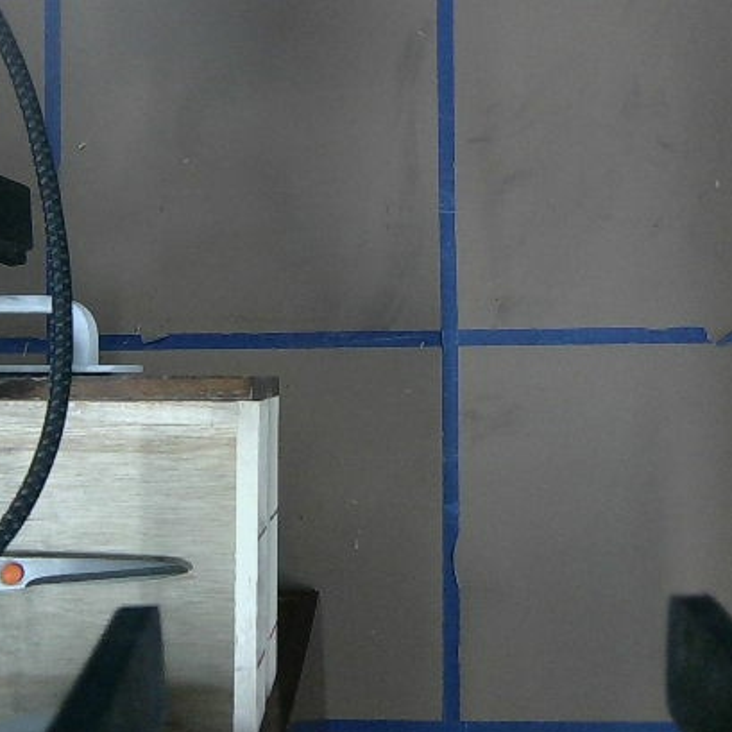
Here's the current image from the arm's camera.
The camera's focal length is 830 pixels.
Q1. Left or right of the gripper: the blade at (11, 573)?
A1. Left.

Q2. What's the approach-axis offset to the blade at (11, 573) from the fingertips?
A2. Approx. 0.216 meters.

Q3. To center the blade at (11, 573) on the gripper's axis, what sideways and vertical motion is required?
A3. 0.170 meters to the left and 0.085 meters down.

